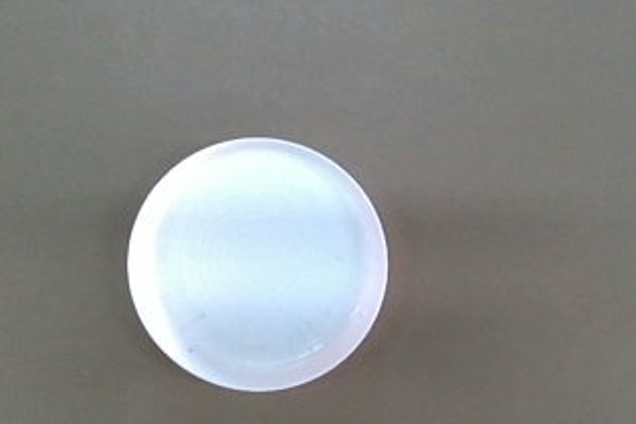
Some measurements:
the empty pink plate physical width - 7.2 inches
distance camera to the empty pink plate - 22.3 inches
